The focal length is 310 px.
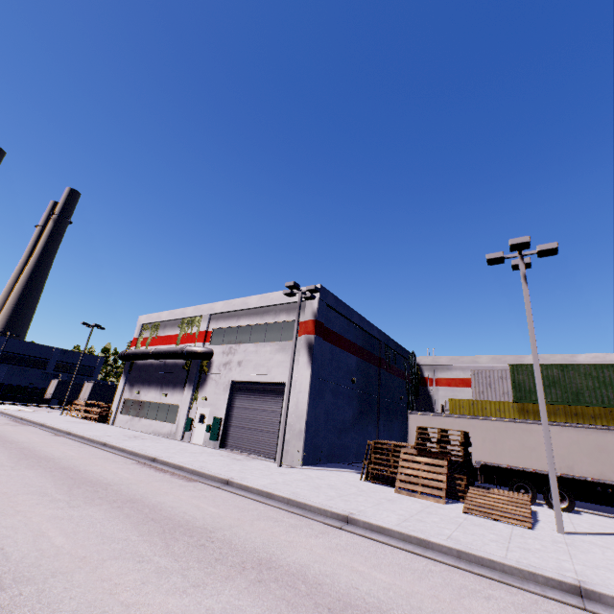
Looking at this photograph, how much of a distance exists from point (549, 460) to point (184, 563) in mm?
11165

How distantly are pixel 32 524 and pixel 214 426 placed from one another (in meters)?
15.4

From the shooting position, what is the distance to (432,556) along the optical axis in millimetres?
7055

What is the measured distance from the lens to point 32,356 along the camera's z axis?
182 feet

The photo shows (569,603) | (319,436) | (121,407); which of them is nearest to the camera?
(569,603)

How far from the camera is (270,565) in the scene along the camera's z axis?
19.4 ft

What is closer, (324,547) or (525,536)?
(324,547)

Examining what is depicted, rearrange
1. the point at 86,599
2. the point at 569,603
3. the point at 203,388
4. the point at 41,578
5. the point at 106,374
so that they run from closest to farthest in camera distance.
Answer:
the point at 86,599
the point at 41,578
the point at 569,603
the point at 203,388
the point at 106,374

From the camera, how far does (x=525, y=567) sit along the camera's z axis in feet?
21.2

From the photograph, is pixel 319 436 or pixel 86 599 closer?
pixel 86 599

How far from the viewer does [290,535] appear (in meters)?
7.50

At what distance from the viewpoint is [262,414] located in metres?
20.1

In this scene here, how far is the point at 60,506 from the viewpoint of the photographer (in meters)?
7.70

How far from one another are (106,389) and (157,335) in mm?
17178

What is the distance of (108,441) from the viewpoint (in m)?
17.4

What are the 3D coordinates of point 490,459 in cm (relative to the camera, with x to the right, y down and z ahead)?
(1060, 878, 1772)

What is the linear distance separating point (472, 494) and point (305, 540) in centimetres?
767

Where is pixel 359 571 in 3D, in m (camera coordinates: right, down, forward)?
(1.04, 5.24, 6.09)

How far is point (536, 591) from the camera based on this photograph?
19.6 ft

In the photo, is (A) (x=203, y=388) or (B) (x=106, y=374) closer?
(A) (x=203, y=388)

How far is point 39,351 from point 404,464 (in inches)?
2704

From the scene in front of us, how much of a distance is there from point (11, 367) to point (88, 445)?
4497cm

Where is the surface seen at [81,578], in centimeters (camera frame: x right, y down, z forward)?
(-352, 423, 478)
